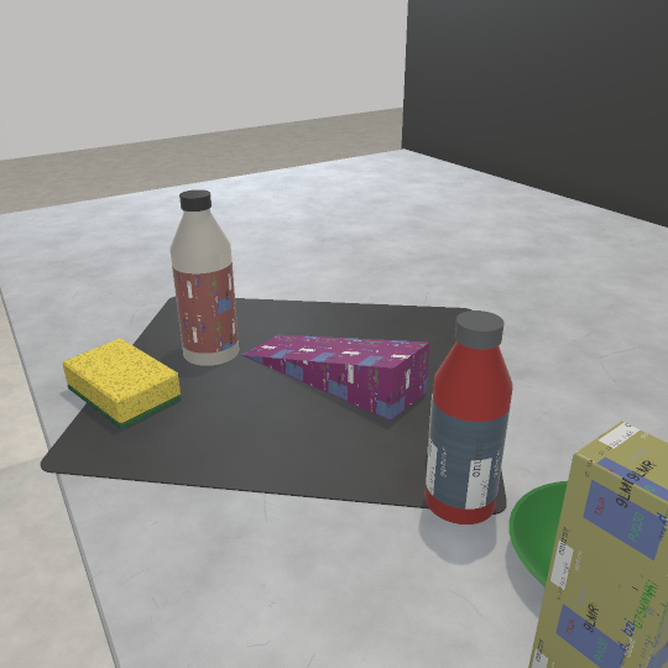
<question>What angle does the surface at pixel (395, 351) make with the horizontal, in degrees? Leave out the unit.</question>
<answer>16</answer>
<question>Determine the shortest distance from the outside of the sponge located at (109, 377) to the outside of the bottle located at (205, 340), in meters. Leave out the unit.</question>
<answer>0.048</answer>
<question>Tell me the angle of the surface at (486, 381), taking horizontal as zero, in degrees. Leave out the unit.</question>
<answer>67</answer>
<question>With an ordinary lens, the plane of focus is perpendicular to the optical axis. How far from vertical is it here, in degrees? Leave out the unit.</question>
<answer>28</answer>
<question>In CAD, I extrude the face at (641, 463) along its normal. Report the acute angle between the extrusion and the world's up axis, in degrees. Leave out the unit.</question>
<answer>0</answer>
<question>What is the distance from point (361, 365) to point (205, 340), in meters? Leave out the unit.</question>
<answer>0.175</answer>
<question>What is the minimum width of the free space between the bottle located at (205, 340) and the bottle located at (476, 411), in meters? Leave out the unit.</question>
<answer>0.267</answer>
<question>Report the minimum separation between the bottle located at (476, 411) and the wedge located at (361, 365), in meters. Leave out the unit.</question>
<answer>0.084</answer>
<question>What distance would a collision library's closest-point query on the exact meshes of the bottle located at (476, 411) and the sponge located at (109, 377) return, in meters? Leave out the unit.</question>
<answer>0.249</answer>
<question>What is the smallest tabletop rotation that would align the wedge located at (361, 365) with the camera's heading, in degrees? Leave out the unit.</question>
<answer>52</answer>
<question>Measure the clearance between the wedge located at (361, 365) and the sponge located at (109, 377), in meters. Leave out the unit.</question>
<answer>0.095</answer>
